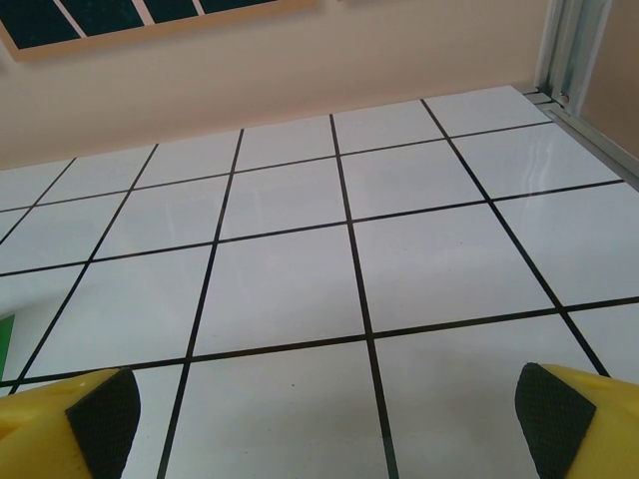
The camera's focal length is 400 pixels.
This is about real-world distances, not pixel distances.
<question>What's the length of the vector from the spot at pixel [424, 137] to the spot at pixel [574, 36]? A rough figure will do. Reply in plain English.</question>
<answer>Approximately 21 cm.</answer>
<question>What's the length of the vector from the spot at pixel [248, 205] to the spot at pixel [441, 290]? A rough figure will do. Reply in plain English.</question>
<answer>Approximately 17 cm.</answer>
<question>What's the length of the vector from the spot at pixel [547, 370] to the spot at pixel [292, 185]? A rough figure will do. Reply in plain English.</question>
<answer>Approximately 27 cm.</answer>
